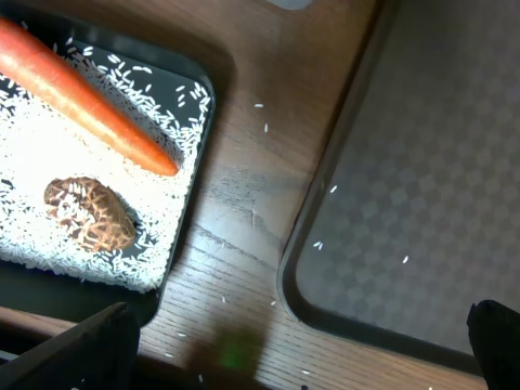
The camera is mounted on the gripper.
(1) How far laterally do the gripper fingers have to travel to be aligned with the orange carrot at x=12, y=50? (Unit: m)
Solution: 0.173 m to the left
(2) Would moving the gripper 0.071 m in its pointing direction leave it still before the orange carrot? Yes or no?
Solution: yes
(3) wrist camera vertical offset from the tool axis to the orange carrot
(Unit: m)
Solution: 0.059 m up
